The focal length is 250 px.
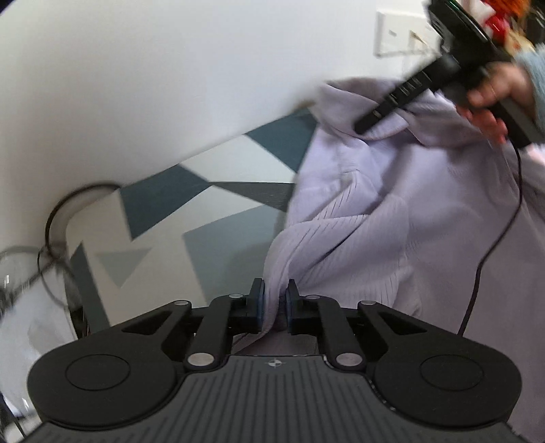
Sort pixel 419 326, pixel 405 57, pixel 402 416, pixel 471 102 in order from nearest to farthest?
pixel 402 416 → pixel 419 326 → pixel 471 102 → pixel 405 57

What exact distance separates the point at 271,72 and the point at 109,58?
8.17 inches

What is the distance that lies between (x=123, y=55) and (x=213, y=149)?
16.7 centimetres

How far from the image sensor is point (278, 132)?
12.64 inches

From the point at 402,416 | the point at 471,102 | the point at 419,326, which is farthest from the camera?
the point at 471,102

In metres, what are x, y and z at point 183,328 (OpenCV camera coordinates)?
(-0.032, 0.035, 0.082)

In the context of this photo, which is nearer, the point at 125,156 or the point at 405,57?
the point at 125,156

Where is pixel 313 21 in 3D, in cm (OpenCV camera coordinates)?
(5.2, -28.2, 25.8)

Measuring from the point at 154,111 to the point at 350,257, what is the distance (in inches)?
10.07

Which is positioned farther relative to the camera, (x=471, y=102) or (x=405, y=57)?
(x=405, y=57)

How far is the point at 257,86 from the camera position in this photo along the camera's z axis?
0.30m

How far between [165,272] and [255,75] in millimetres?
261

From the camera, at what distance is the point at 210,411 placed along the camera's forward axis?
0.142 feet

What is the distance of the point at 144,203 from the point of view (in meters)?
0.26

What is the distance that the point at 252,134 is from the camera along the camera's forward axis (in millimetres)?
321

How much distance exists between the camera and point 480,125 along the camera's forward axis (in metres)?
0.19

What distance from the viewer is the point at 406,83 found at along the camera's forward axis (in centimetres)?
19.7

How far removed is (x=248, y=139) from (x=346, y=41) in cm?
23.1

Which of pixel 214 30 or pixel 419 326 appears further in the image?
pixel 214 30

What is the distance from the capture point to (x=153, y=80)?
8.64 inches

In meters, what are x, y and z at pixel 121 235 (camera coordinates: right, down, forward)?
(-0.165, 0.006, 0.240)

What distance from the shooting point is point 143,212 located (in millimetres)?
256

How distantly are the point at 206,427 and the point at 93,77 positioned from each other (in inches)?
11.34
